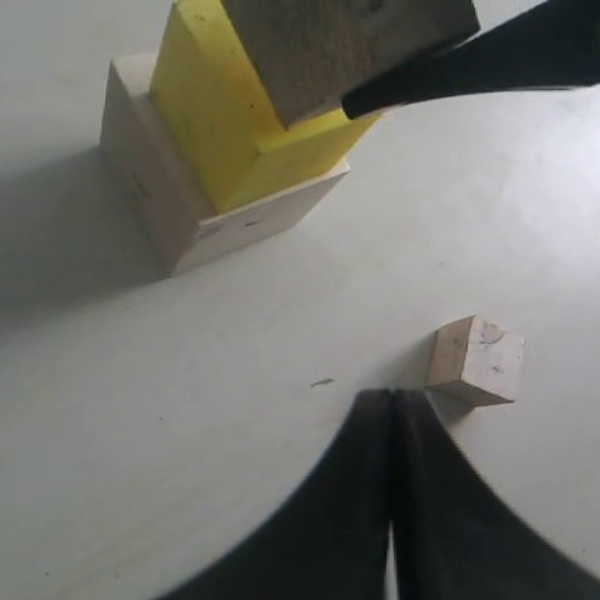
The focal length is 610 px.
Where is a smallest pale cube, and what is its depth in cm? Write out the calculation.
Location: (475, 368)
Endpoints: (433, 352), (520, 370)
Size in the image = √((520 - 433)² + (370 - 352)²) = 89 px
Real size ≈ 5.3 cm
Distance = focal length · real size / size in the image = 610 · 5.3 / 89 = 36.3 cm
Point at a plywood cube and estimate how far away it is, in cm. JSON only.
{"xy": [311, 49], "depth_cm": 17.6}
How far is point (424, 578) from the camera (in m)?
0.061
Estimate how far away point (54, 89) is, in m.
0.322
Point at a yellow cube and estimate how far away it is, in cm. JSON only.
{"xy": [245, 156], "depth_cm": 22.0}
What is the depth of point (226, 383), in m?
0.320
